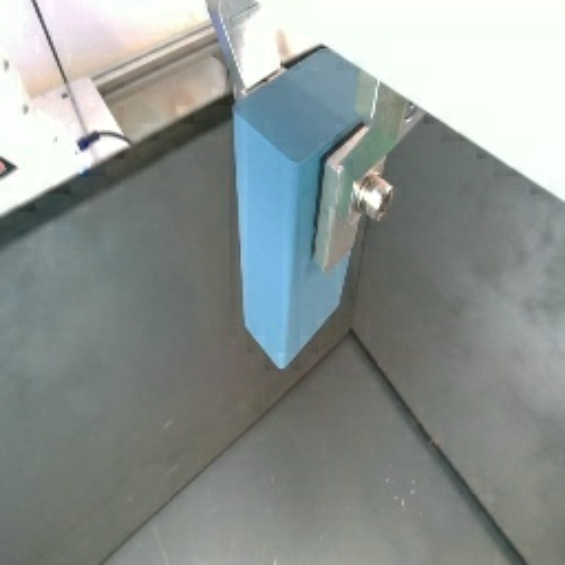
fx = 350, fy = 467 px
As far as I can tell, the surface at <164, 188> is 288 mm from the camera.
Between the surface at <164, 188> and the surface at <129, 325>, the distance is 91 mm.
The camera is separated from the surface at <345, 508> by 323 mm.
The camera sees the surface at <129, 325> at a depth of 287 mm.
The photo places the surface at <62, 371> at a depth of 268 mm.
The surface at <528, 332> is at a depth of 302 mm.
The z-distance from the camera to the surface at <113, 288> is 279 mm.
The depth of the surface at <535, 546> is 292 mm.
